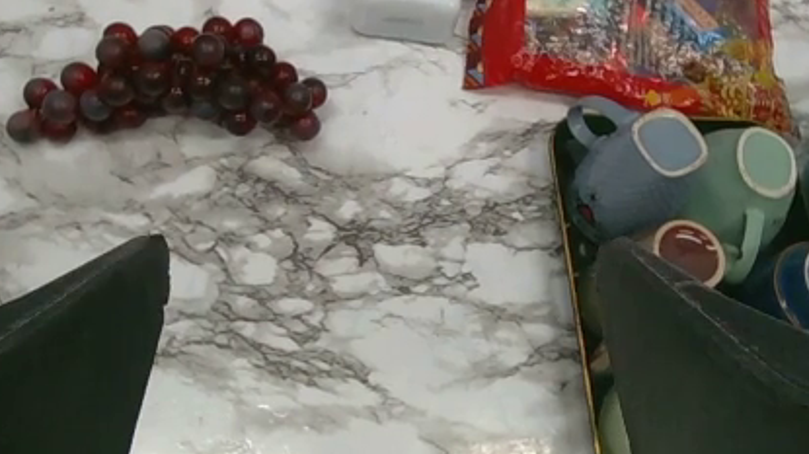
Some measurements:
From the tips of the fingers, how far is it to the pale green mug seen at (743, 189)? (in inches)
15.3 in from the fingertips.
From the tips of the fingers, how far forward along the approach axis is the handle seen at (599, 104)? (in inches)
10.2 in in the pointing direction.
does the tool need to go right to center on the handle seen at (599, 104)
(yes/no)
yes
